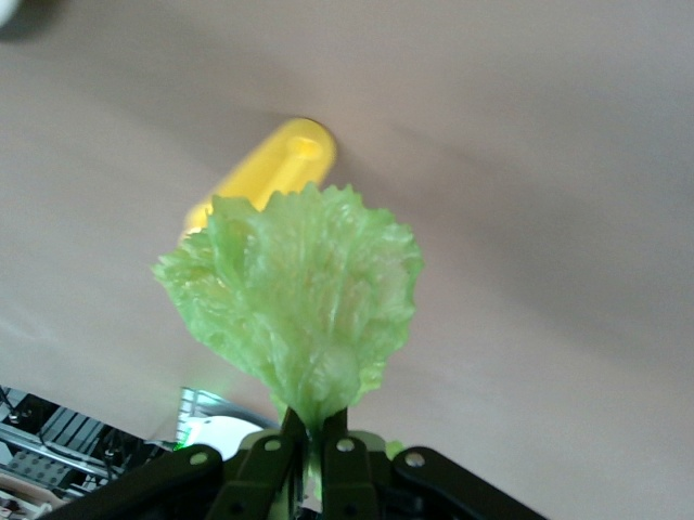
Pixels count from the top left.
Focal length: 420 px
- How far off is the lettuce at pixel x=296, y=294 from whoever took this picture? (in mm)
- Estimated at 135 mm.
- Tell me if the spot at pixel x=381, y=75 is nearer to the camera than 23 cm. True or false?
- False.
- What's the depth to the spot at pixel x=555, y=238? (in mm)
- Somewhere near 325 mm.
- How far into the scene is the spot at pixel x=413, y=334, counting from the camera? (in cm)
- It's about 43 cm away.
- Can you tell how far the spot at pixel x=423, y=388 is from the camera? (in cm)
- 49 cm or so.
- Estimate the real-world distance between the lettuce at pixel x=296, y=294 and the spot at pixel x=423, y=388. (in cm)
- That's roughly 39 cm.
